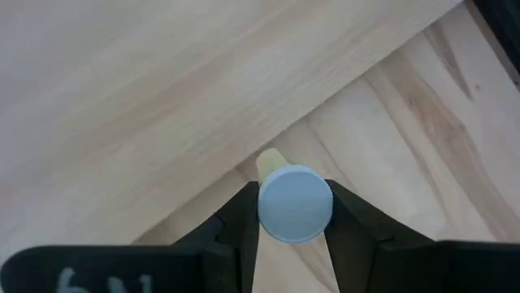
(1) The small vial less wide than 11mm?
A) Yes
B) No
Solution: B) No
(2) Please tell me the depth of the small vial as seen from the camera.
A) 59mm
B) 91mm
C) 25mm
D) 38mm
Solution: B) 91mm
